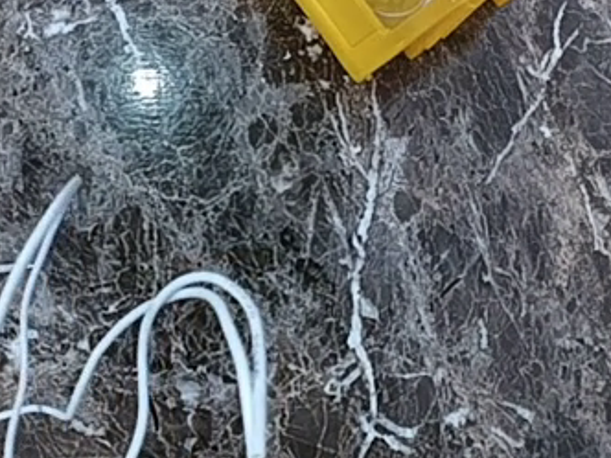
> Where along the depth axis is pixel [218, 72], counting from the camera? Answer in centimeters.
The camera is 31.7 cm from pixel [218, 72].
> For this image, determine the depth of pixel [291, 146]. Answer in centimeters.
The camera is 31.9 cm from pixel [291, 146].
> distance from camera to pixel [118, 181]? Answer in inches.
11.4 in.
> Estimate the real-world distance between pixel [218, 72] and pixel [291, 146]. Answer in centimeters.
I'd say 5.4 cm.
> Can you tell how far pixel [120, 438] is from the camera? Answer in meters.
Around 0.262 m.
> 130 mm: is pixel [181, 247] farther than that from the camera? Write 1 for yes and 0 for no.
1
